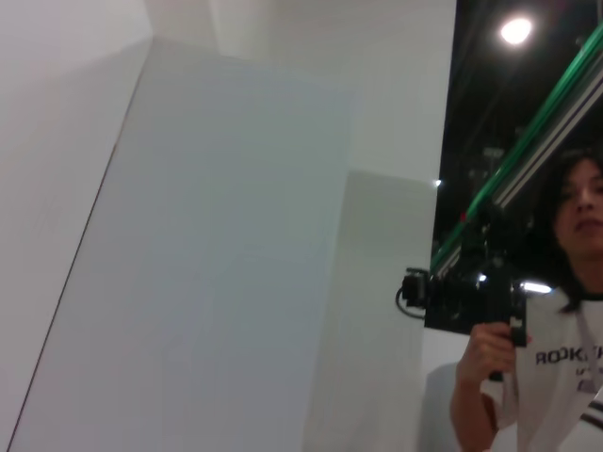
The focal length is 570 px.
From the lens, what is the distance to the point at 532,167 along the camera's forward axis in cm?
374.4

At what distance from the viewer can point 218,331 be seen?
0.884 m

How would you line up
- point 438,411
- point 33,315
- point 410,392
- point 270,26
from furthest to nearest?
1. point 438,411
2. point 270,26
3. point 410,392
4. point 33,315

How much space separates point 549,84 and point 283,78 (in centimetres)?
346.1

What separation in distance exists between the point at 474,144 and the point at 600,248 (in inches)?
157.79

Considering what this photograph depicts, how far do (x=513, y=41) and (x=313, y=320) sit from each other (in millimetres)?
3116

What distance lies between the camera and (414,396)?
5.845 ft

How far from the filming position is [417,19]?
7.650 feet

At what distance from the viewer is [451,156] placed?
17.194 feet

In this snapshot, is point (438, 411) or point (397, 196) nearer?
point (397, 196)

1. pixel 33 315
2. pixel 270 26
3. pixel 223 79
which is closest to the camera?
pixel 33 315

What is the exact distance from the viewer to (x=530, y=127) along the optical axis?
11.845 ft

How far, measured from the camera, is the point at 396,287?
189.3 centimetres

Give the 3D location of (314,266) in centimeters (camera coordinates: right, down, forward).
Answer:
(3.1, 6.1, 93.7)

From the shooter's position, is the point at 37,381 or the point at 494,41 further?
the point at 494,41

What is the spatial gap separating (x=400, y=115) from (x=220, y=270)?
1421 mm

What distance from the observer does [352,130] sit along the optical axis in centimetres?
104.3

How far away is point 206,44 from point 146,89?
1.536 ft

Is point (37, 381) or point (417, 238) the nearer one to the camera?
point (37, 381)

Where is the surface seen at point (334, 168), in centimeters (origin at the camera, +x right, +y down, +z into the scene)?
(7.0, -10.7, 100.8)

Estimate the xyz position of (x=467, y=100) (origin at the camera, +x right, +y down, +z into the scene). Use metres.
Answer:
(1.316, -0.982, 4.409)

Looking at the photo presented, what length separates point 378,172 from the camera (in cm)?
204.7

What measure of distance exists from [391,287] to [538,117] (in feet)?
7.090
